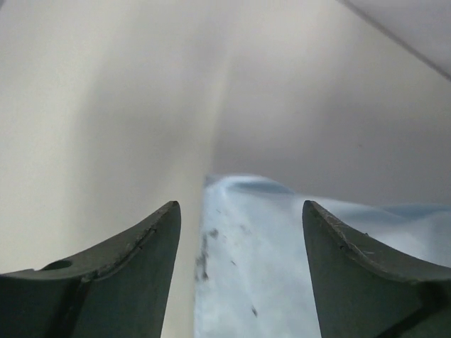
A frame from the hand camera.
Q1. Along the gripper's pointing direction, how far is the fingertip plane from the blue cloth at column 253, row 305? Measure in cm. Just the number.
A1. 2.7

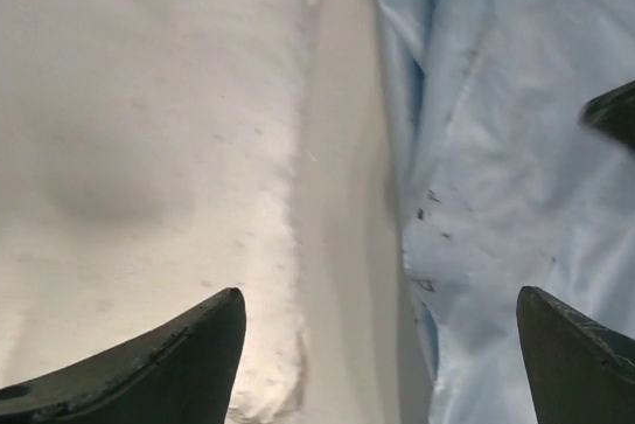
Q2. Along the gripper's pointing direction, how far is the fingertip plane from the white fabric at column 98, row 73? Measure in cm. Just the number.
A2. 17.1

